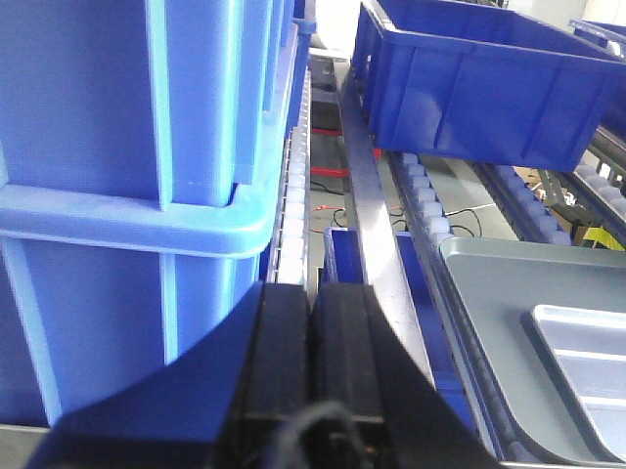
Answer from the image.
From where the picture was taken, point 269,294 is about 10.8 centimeters away.
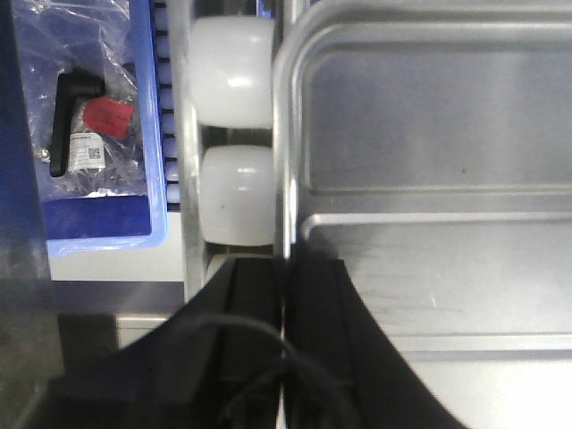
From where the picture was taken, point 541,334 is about 13.7 centimeters away.
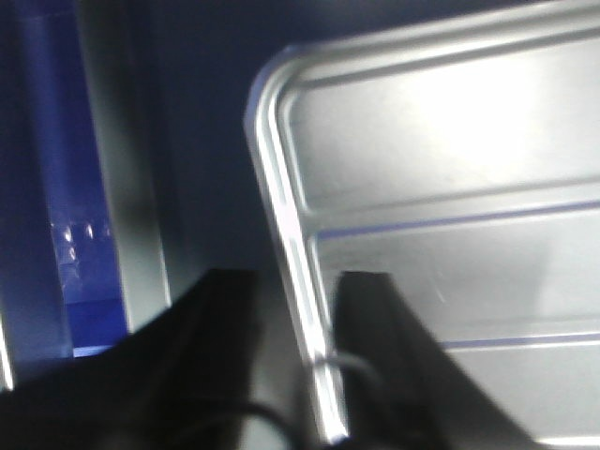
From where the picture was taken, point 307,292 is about 15.2 centimeters away.
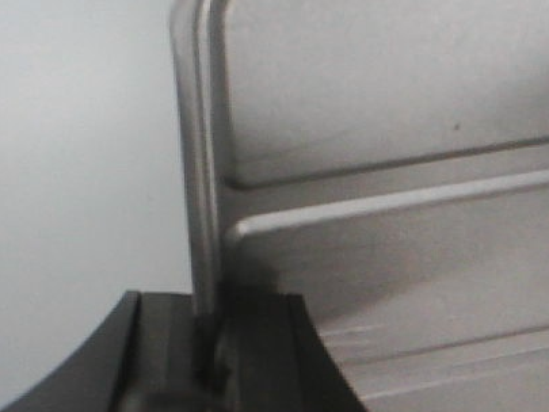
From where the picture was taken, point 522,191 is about 13.4 centimeters away.
